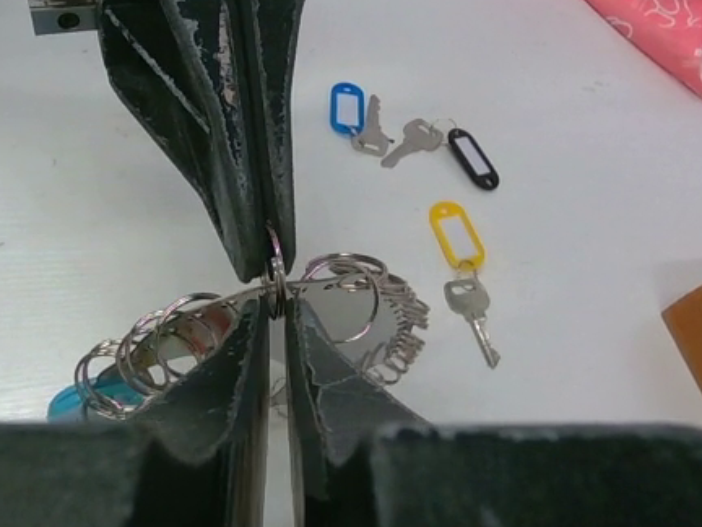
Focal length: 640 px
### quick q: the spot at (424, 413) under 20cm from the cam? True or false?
False.

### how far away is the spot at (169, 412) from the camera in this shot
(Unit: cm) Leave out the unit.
8.0

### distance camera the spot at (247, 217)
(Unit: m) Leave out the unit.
0.143

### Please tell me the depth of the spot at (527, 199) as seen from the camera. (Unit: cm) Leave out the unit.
41.8

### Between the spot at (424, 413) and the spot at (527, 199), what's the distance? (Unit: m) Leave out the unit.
0.168

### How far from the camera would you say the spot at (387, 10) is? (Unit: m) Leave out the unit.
0.484

